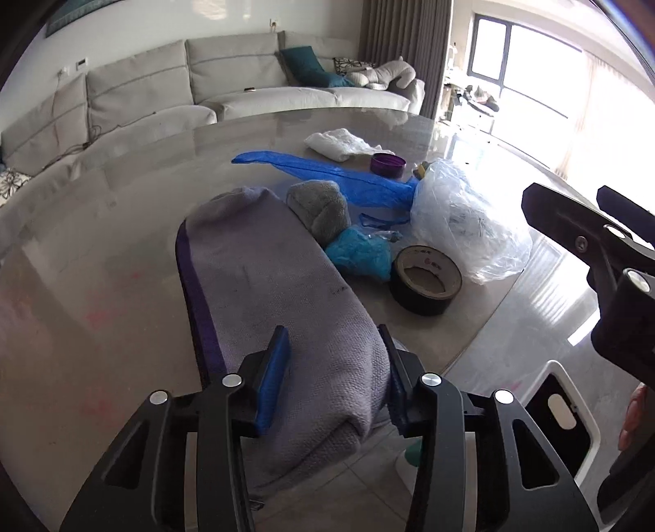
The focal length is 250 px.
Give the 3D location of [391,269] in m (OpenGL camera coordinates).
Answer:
(0.043, 0.003, -0.170)

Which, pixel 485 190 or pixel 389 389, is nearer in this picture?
pixel 389 389

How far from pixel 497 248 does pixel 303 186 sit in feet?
0.511

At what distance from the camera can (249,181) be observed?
0.275m

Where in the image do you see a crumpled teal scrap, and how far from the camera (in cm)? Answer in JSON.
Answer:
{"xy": [357, 251], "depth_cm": 17.4}

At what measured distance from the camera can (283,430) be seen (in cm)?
7.7

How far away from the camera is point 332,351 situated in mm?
101

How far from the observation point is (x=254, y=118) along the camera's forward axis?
536 mm

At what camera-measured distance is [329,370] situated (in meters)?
0.093

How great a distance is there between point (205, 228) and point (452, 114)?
156.29 inches

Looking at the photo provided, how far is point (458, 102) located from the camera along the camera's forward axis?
99.28 inches

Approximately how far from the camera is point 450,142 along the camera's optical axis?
51.5 centimetres

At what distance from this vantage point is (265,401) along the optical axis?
0.073m

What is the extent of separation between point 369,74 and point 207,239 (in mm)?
2005

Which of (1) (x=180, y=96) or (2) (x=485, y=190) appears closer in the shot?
(2) (x=485, y=190)

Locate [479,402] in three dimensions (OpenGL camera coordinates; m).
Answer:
(0.052, -0.045, -0.068)

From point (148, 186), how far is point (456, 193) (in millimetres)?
365

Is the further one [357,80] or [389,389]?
[357,80]
